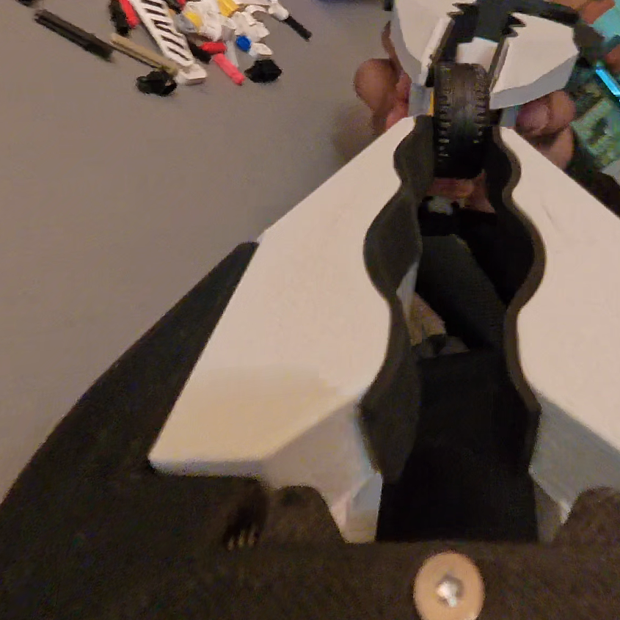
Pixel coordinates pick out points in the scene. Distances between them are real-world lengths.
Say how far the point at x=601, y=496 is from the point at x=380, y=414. 0.026 meters
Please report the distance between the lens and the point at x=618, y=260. 0.083 meters
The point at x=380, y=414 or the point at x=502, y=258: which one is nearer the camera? the point at x=380, y=414
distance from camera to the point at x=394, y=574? 0.057 meters
